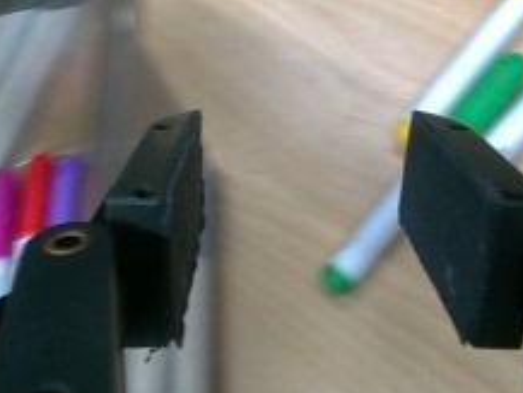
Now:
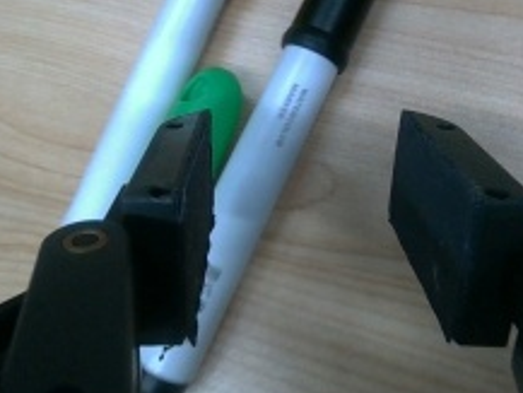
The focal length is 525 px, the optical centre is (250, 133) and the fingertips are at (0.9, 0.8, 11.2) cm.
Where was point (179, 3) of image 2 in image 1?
[497, 17]
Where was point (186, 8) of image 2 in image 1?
[502, 21]
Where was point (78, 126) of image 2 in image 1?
[413, 70]
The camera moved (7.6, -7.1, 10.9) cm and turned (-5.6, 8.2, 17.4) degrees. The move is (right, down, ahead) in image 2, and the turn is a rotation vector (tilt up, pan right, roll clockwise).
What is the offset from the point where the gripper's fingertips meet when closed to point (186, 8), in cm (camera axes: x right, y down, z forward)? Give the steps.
In image 1: (502, 21)
Lens distortion: small
With the camera's turn undone = (502, 21) rotated by (5.6, -8.2, -17.4) degrees = (372, -85)
Shift in x = 372 - 186 = 186 px
Pixels from centre = 372 - 250 = 122 px
Depth = (focal length * move right - pixels from centre * move ahead) / shift = (525 * 7.6 - 122 * 10.9) / 186 = (3990 - 1329.8) / 186 = 2660.2 / 186 = 14.3 cm
Right of the camera = (x - centre x) * depth / focal length = (186 - 250) * 14.3 / 525 = -1.7 cm
Down from the camera = (y - centre y) * depth / focal length = (8 - 133) * 14.3 / 525 = -3.4 cm
Offset = (right, down, depth) - fingertips = (-1.7, -3.4, 14.3) - (0.9, 0.8, 11.2) = (-2.6, -4.2, 3.1) cm
Between the fingers? no
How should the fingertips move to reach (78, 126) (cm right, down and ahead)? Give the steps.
In image 1: (413, 70)
Lens distortion: small
With the camera's turn undone = (413, 70) rotated by (5.6, -8.2, -17.4) degrees = (304, -14)
Shift in x = 304 - 78 = 226 px
Pixels from centre = 304 - 250 = 54 px
Depth = (focal length * move right - pixels from centre * move ahead) / shift = (525 * 7.6 - 54 * 10.9) / 226 = (3990 - 588.6) / 226 = 3401.4 / 226 = 15.1 cm
Right of the camera = (x - centre x) * depth / focal length = (78 - 250) * 15.1 / 525 = -4.9 cm
Down from the camera = (y - centre y) * depth / focal length = (126 - 133) * 15.1 / 525 = -0.2 cm
Offset = (right, down, depth) - fingertips = (-4.9, -0.2, 15.1) - (0.9, 0.8, 11.2) = (-5.8, -1.0, 3.9) cm
Between the fingers? no
